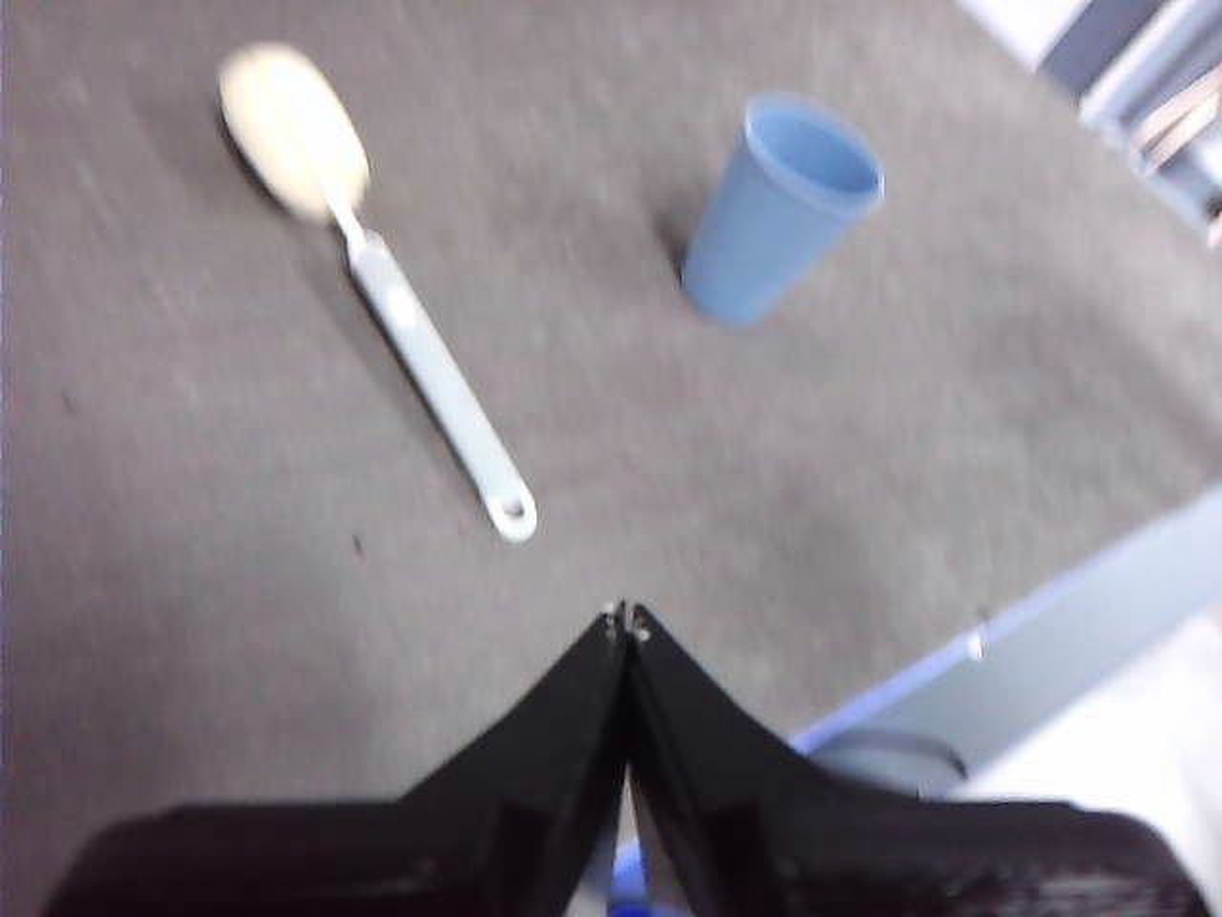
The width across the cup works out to 7.0 cm.
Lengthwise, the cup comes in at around 12.4 cm.
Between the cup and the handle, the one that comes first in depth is the handle.
